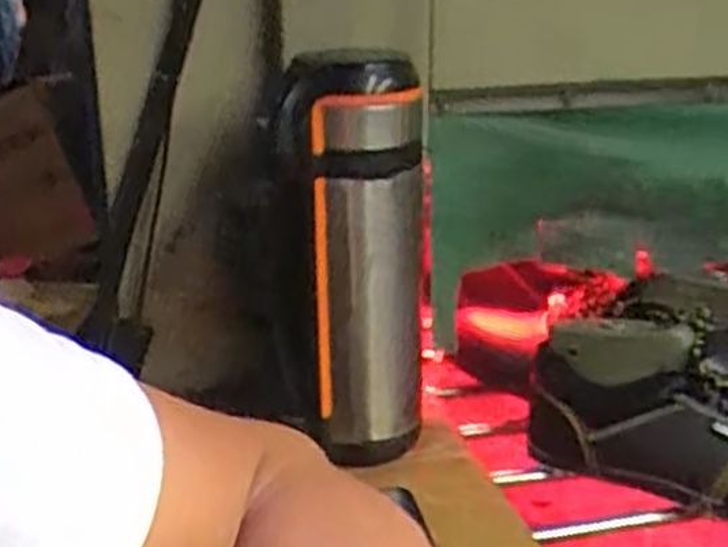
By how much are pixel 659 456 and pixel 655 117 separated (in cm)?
30.1

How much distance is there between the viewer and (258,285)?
68.7 cm

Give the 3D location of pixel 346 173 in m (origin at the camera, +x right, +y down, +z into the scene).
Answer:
(-0.011, -0.063, 0.618)

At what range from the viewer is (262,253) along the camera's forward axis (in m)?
0.668

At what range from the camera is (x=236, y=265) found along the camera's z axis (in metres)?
0.696

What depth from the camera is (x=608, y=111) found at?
2.702 ft

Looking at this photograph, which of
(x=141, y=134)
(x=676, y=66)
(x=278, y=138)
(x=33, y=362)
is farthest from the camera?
(x=676, y=66)

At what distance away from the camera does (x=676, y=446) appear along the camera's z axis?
682 mm

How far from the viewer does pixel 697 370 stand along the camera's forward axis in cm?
67.5

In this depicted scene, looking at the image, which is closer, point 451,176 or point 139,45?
point 139,45

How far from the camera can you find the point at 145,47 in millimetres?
665

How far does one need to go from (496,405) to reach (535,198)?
18.5cm

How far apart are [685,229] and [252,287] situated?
17.16 inches

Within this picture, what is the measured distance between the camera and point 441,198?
2.845ft

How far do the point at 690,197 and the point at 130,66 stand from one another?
0.497 meters

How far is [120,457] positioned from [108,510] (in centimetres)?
1.7

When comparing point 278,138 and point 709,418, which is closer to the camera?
point 278,138

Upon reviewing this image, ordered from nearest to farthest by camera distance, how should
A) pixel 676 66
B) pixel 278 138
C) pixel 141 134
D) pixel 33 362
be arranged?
1. pixel 33 362
2. pixel 278 138
3. pixel 141 134
4. pixel 676 66

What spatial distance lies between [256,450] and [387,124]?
310mm

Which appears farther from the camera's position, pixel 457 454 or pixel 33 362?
pixel 457 454

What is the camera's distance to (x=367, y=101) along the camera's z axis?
607 millimetres

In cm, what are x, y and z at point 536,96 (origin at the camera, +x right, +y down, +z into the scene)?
(14.3, -14.7, 80.6)

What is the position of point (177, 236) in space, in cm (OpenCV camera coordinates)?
(-14.1, -2.8, 73.4)
